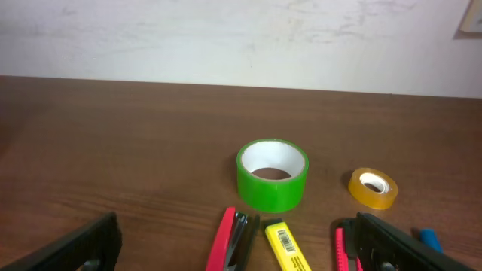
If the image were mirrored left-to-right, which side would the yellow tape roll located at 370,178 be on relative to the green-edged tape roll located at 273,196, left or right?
Left.
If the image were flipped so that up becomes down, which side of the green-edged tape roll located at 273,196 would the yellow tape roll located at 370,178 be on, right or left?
Right.
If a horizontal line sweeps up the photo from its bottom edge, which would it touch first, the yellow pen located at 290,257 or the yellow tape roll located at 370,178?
The yellow pen.
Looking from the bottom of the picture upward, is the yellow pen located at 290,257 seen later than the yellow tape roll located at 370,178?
No.
